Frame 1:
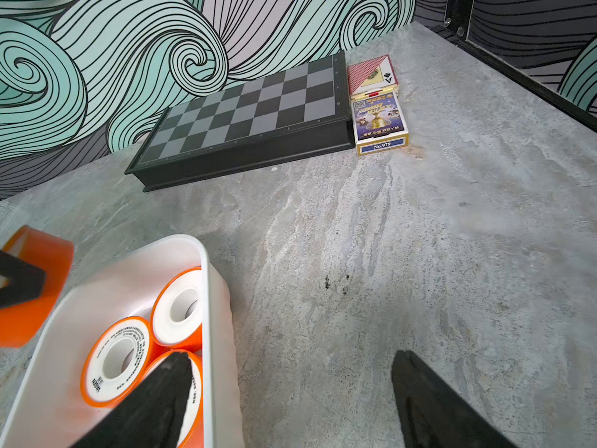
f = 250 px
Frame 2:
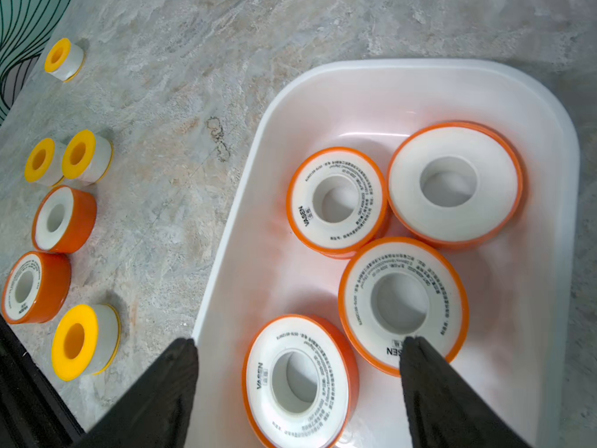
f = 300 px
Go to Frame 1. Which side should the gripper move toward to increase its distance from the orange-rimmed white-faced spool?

right

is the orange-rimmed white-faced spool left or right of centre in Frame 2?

right

